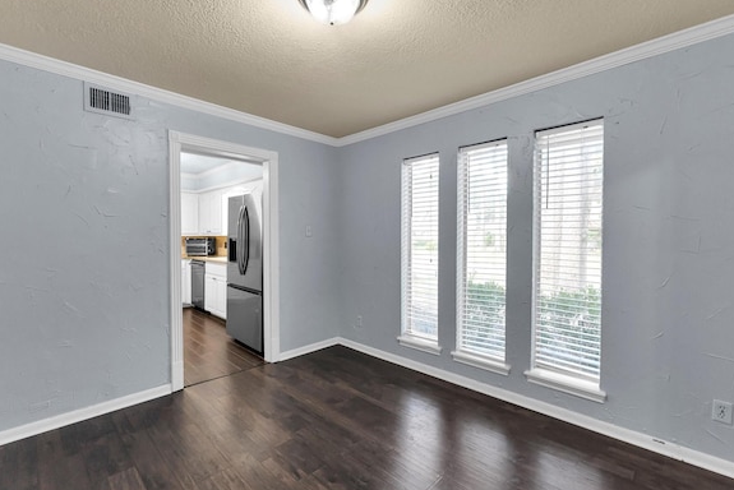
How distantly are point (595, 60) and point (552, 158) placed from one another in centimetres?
67

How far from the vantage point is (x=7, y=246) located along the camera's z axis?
7.16ft

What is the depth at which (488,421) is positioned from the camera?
98.2 inches

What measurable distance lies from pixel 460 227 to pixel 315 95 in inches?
67.6

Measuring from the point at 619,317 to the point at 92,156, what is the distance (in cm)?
388

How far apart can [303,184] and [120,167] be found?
1740 millimetres

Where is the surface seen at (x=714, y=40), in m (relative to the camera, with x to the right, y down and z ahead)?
(1.99, -1.17, 1.96)

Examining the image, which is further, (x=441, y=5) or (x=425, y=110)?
(x=425, y=110)

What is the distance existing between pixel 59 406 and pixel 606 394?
378cm

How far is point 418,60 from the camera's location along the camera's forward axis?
7.62ft

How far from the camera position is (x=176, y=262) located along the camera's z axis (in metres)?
2.91

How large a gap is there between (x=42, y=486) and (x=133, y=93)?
263 centimetres

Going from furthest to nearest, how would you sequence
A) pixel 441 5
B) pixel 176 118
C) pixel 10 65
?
1. pixel 176 118
2. pixel 10 65
3. pixel 441 5

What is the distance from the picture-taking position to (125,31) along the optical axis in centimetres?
195

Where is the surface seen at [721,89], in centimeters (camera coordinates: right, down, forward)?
(202, -89, 196)

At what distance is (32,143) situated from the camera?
2260 mm

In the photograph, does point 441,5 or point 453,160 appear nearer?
point 441,5

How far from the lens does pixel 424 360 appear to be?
134 inches

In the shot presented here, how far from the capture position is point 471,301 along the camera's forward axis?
3.09m

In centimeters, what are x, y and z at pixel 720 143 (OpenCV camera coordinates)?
(202, -58, 196)

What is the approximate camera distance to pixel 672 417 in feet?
6.93

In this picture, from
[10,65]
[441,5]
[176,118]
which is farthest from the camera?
[176,118]

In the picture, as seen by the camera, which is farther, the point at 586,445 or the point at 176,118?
the point at 176,118
